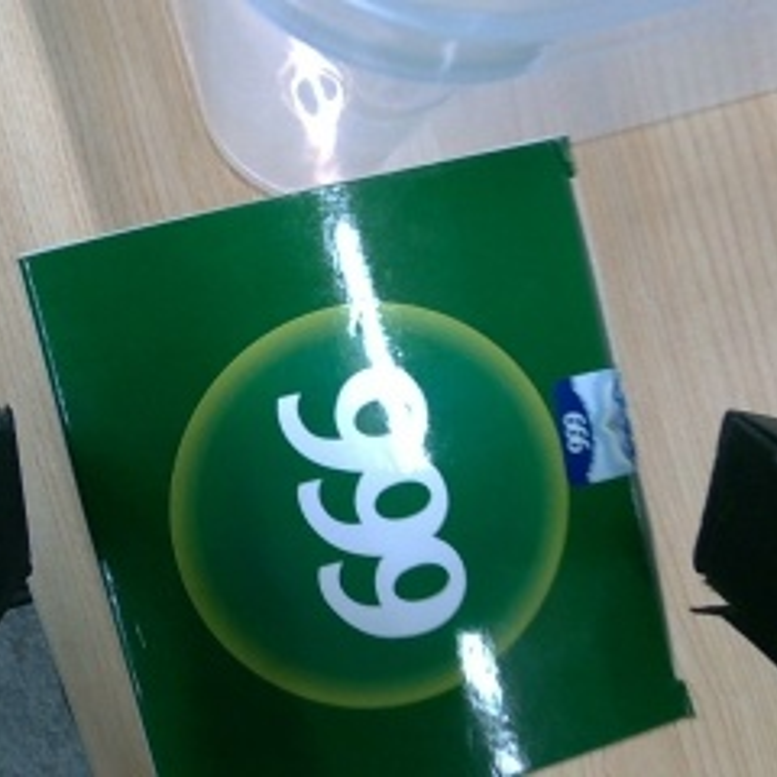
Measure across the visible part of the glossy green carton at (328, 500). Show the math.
Real size ≈ 7.3 cm
Edges: (98, 551), (626, 435)
Size in pixels = √((626 - 98)² + (551 - 435)²) = 541 px
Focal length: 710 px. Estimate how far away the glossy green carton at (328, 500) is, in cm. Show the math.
Depth = focal length × real size / size in pixels = 710 × 7.3 / 541 = 9.6 cm
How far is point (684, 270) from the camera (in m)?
0.18
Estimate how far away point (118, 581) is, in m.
0.09
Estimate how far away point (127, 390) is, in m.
0.09
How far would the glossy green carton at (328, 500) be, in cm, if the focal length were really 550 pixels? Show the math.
Depth = focal length × real size / size in pixels = 550 × 7.3 / 541 = 7.4 cm
